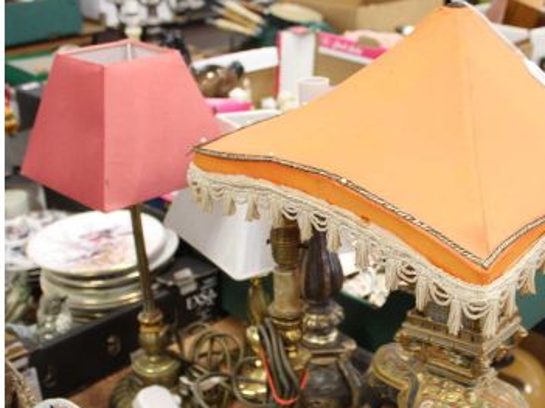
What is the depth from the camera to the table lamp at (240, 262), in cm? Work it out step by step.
Opposite edges: (176, 193), (265, 390)
Actual span across the view ≈ 32.8 cm
Span in the image = √((265 − 176)² + (390 − 193)²) = 216 px
Focal length ≈ 710 px
Depth = focal length × actual span / span in the image = 710 × 32.8 / 216 = 107.8 cm
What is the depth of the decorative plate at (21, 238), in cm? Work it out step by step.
Opposite edges: (6, 219), (62, 218)
Actual span across the view ≈ 12.5 cm
Span in the image = √((62 − 6)² + (219 − 218)²) = 56 px
Depth = focal length × actual span / span in the image = 710 × 12.5 / 56 = 158.5 cm
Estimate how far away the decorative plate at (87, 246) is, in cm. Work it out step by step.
Opposite edges: (27, 245), (165, 241)
Actual span across the view ≈ 26.5 cm
Span in the image = √((165 − 27)² + (245 − 241)²) = 138 px
Depth = focal length × actual span / span in the image = 710 × 26.5 / 138 = 136.3 cm
